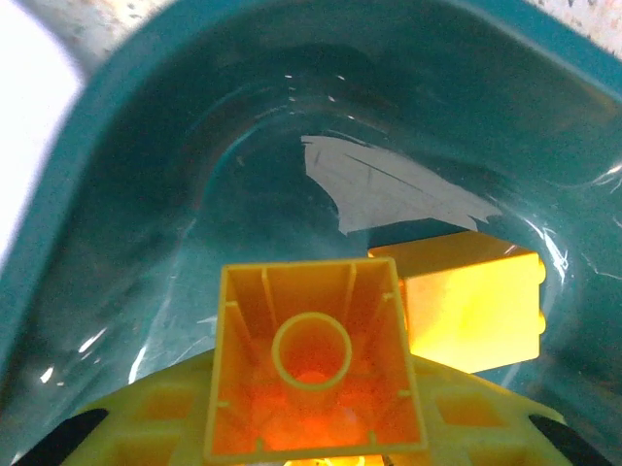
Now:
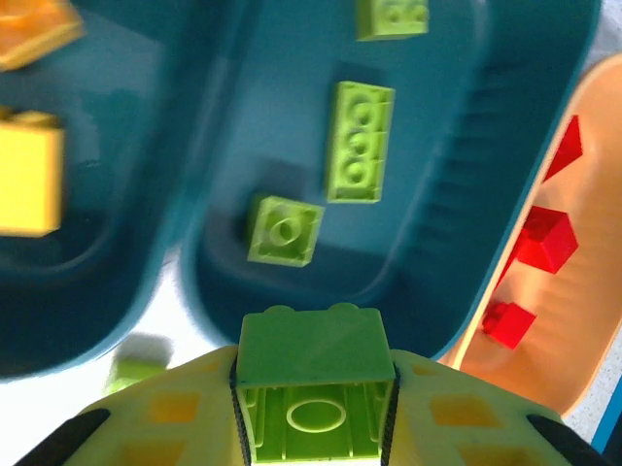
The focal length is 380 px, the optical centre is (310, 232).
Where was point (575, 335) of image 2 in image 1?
out of view
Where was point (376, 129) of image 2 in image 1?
out of view
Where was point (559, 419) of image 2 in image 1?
on the gripper
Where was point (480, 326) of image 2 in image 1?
out of view
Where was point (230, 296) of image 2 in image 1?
out of view
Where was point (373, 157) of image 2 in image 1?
out of view
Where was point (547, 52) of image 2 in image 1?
out of view
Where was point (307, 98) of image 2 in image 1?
out of view
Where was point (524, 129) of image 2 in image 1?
out of view
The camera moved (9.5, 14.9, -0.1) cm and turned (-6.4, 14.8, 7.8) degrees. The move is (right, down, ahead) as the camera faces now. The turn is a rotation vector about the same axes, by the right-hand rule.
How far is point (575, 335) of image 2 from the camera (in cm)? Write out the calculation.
Match in image 1: out of view, so can't triangulate
Depth ≈ 30.4 cm
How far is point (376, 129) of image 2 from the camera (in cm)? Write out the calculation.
Match in image 1: out of view, so can't triangulate
Depth ≈ 21.5 cm
